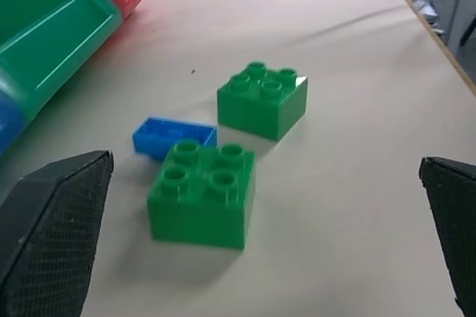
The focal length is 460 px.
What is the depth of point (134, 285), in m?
0.148
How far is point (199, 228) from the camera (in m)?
0.157
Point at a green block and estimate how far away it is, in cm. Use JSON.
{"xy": [201, 196], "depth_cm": 15.4}
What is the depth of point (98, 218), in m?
0.095
